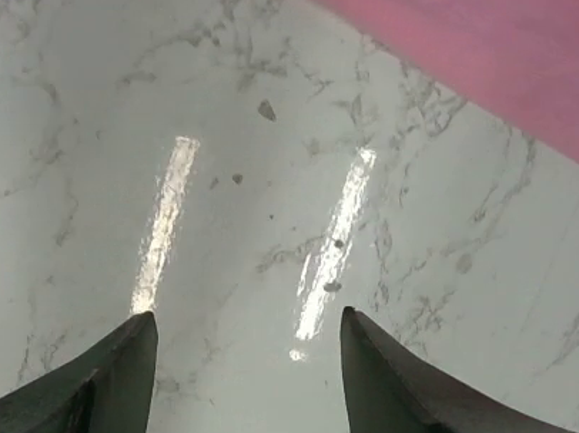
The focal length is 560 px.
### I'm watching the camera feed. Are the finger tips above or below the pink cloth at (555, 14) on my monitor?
The finger tips appear below the pink cloth at (555, 14) in the image.

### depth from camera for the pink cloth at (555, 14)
Maybe 30.4 cm.

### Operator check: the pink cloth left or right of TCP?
Right!

